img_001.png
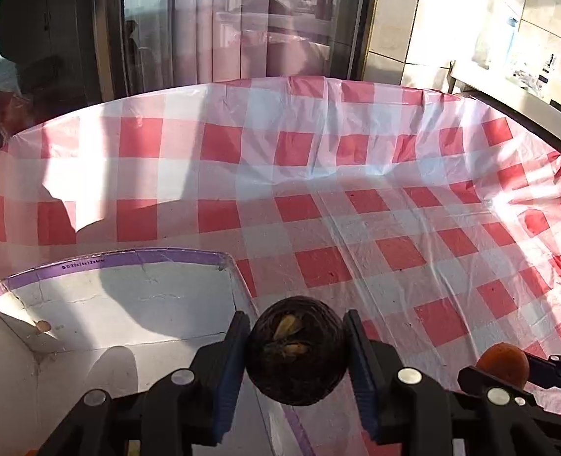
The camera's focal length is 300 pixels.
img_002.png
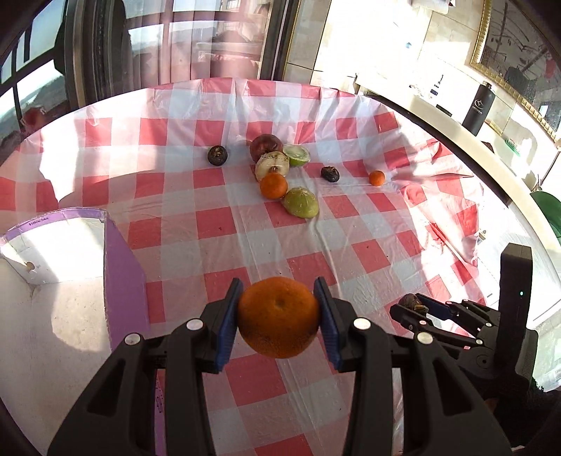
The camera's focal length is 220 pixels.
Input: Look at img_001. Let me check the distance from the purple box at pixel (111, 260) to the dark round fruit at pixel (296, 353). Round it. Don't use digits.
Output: seven inches
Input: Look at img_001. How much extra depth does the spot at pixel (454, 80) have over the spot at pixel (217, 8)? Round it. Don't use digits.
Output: six inches
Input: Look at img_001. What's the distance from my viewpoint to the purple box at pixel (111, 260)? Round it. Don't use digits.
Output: eight inches
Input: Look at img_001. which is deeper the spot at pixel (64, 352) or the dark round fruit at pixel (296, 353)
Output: the spot at pixel (64, 352)
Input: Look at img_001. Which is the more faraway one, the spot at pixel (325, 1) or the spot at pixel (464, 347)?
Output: the spot at pixel (325, 1)
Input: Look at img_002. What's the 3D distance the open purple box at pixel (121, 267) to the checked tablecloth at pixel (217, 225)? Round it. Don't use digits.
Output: seven inches
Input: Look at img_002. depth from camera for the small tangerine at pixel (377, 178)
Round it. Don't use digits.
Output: eighteen inches
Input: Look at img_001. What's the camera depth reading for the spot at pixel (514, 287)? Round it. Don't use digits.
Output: fourteen inches
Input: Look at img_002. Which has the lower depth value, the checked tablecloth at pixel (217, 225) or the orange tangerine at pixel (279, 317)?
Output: the orange tangerine
